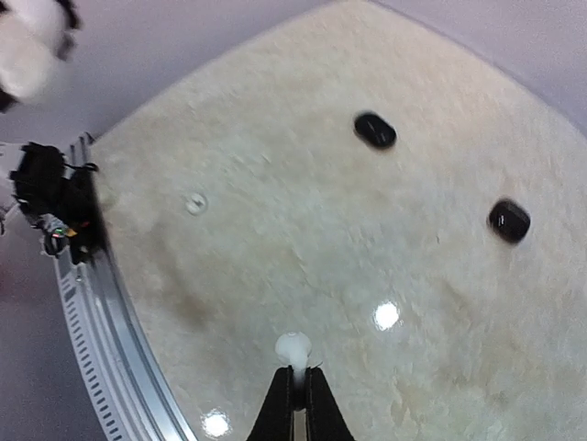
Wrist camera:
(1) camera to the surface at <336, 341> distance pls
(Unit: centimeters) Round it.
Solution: ~31 cm
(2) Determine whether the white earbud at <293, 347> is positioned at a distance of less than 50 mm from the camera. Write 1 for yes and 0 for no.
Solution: 0
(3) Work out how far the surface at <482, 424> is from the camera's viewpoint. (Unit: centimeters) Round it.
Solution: ~23 cm
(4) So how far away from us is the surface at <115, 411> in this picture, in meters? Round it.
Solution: ~0.30 m
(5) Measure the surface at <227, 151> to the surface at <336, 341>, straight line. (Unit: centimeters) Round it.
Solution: ~30 cm
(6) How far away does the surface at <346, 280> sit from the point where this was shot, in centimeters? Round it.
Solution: ~34 cm
